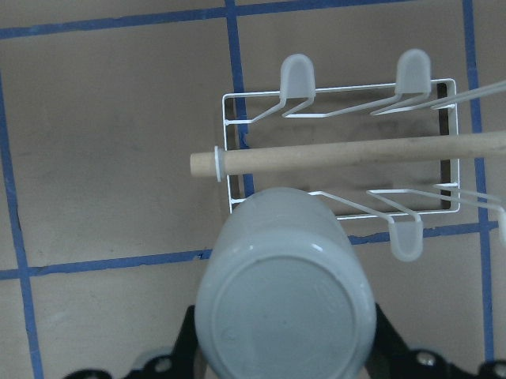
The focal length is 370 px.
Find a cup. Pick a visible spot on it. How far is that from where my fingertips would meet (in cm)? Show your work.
Where the fingertips would meet: pixel (282, 324), depth ≈ 16.0 cm
Cup: pixel (285, 300), depth ≈ 12.5 cm
Ahead = object depth - fingertip depth = 12.5 - 16.0 = -3.5 cm
Right of the fingertips ≈ -0.1 cm
Down from the fingertips ≈ -2.1 cm
Straight-line distance = sqrt(ahead^2 + right^2 + down^2) = sqrt((-3.5)^2 + (-0.1)^2 + (-2.1)^2) = 4.1 cm
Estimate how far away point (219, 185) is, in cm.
37.0
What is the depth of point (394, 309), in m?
0.383
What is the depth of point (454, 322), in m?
0.385
